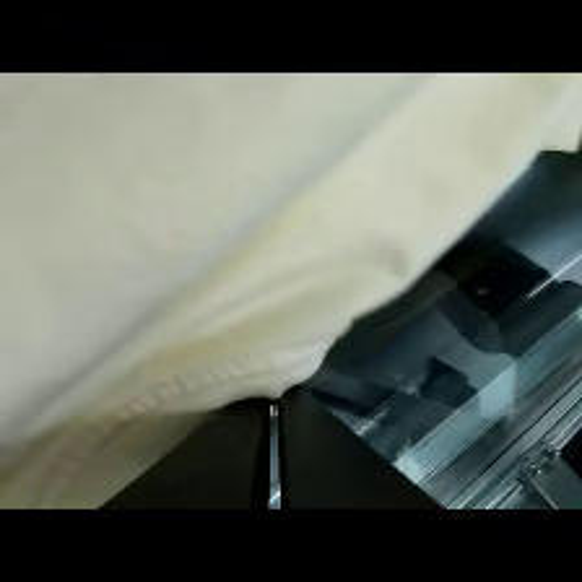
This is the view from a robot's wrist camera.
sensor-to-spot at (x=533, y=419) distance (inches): 17.9
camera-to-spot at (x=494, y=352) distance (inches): 15.1
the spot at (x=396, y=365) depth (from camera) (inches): 13.1
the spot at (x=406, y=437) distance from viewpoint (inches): 14.2
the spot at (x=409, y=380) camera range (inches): 13.5
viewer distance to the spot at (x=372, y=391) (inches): 13.0
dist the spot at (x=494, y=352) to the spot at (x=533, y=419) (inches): 4.2
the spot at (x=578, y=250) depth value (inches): 15.3
